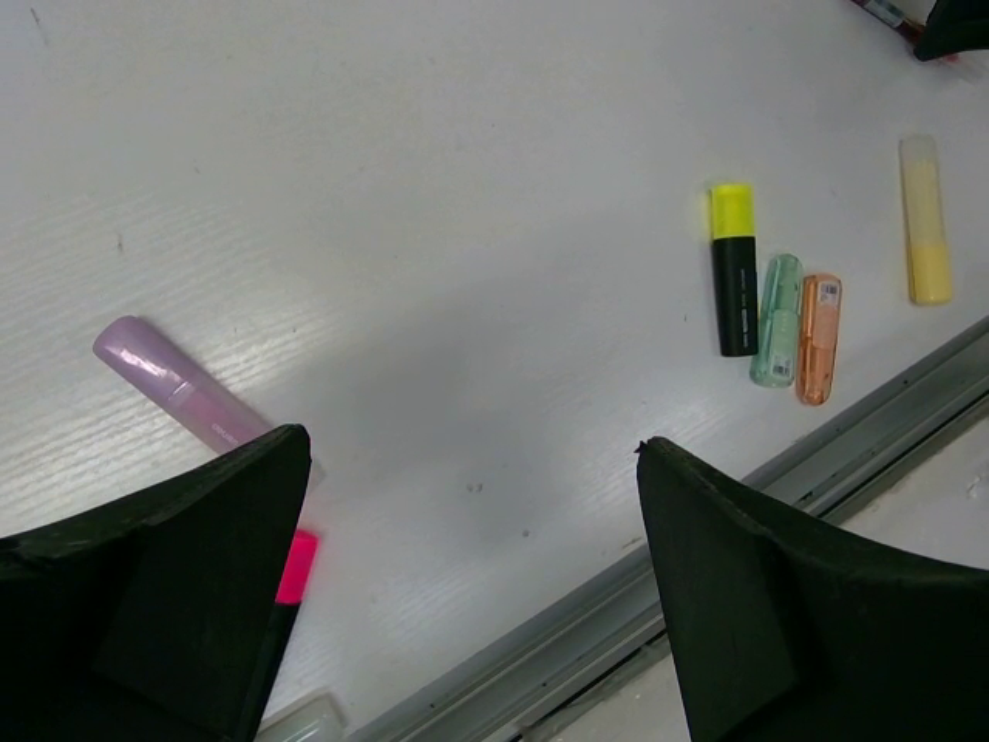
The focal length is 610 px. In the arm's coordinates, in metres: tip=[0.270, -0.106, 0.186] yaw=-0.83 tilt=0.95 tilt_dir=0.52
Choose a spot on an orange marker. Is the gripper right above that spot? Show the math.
Orange marker: pixel (822, 286)
Where the gripper would land: (385, 420)
Gap right in the picture ~ 0.276 m
Gap up in the picture ~ 0.087 m
Picture right, in the arm's axes = (cos(yaw), sin(yaw)) = (cos(-0.83), sin(-0.83)) = (0.675, -0.738)
Picture up, in the arm's axes = (-sin(yaw), cos(yaw)) = (0.738, 0.675)
Move = gap right * picture right + gap up * picture up = 0.276 * (0.675, -0.738) + 0.087 * (0.738, 0.675) = (0.251, -0.145) m
New position = tip + move = (0.270, -0.106) + (0.251, -0.145) = (0.521, -0.251) m
Length of the move = sqrt(0.251**2 + (-0.145)**2) = 0.290 m
Lined up (within 0.02 m)? 0.290 >= 0.02, so no
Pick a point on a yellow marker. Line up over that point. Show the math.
Yellow marker: pixel (929, 258)
Where the gripper would land: (385, 420)
Gap right in the picture ~ 0.367 m
Gap up in the picture ~ 0.111 m
Picture right, in the arm's axes = (cos(yaw), sin(yaw)) = (cos(-0.83), sin(-0.83)) = (0.675, -0.738)
Picture up, in the arm's axes = (-sin(yaw), cos(yaw)) = (0.738, 0.675)
Move = gap right * picture right + gap up * picture up = 0.367 * (0.675, -0.738) + 0.111 * (0.738, 0.675) = (0.330, -0.196) m
New position = tip + move = (0.270, -0.106) + (0.330, -0.196) = (0.600, -0.302) m
Length of the move = sqrt(0.330**2 + (-0.196)**2) = 0.384 m
Lined up before moving (within 0.02 m)? 0.384 >= 0.02, so no
